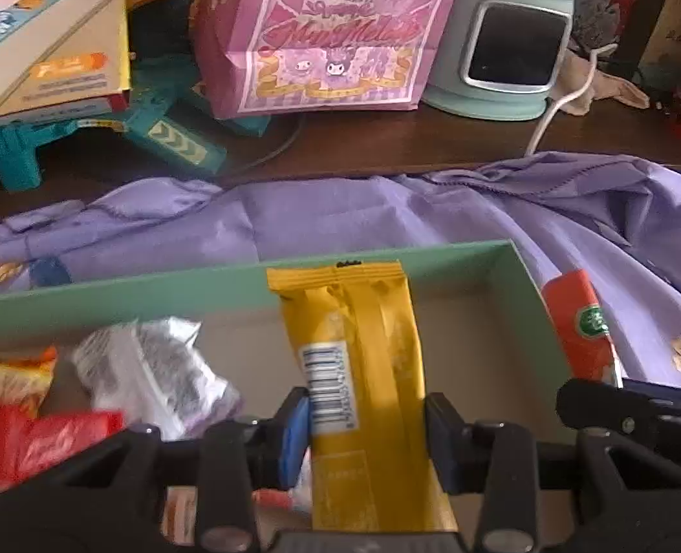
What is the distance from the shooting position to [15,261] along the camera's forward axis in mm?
302

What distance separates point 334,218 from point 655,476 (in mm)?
308

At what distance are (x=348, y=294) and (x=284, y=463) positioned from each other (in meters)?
0.072

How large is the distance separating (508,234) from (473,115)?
0.172 meters

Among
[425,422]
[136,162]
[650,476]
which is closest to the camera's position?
[650,476]

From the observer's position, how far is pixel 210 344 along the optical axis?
11.23 inches

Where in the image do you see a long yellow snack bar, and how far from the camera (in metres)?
(360, 360), 0.151 metres

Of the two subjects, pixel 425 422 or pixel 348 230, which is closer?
pixel 425 422

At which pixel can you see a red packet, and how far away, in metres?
[50, 439], 0.194 metres

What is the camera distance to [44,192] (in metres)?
0.350

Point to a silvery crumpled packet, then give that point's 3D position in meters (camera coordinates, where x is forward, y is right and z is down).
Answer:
(153,367), at (0.238, -0.099, 0.048)

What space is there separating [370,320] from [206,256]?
0.648ft

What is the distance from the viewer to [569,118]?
519mm

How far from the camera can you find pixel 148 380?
0.235 metres

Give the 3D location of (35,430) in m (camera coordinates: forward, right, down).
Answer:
(0.191, -0.149, 0.074)

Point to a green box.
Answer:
(466, 264)

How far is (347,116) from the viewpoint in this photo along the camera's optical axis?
17.79 inches

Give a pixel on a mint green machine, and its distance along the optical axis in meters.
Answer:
(515, 39), 0.417 meters

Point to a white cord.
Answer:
(561, 96)

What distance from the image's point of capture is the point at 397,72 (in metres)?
0.425

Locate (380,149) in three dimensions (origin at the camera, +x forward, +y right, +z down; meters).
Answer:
(0.430, 0.036, -0.117)

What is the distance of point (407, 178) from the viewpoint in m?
0.413
